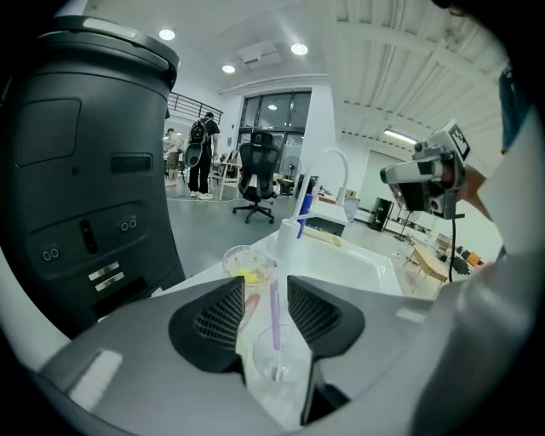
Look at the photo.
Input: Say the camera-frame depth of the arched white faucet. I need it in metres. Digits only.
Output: 0.40
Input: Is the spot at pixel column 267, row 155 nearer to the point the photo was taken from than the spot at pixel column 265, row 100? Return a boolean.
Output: True
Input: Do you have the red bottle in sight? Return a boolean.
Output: False
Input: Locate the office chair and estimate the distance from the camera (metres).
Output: column 256, row 184, 1.58 m
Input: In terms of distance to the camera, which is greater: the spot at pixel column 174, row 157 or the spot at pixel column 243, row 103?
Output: spot at pixel column 243, row 103
